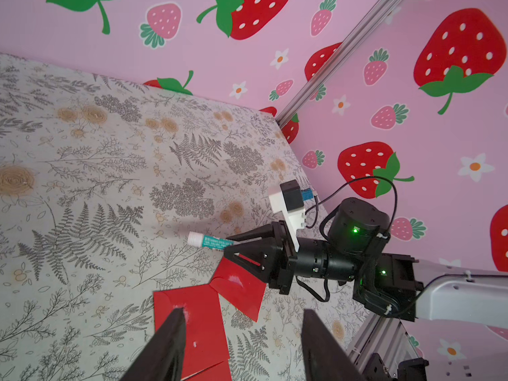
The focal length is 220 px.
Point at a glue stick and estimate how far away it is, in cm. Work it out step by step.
Location: (200, 241)
Opposite edges: (188, 237), (226, 246)
Size in pixels = √((226 - 188)² + (246 - 237)²) = 39 px
Actual size ≈ 5.8 cm
Depth = focal length × actual size / size in pixels = 220 × 5.8 / 39 = 32.7 cm
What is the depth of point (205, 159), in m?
0.513
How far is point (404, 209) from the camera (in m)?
0.667
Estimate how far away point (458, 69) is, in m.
0.563
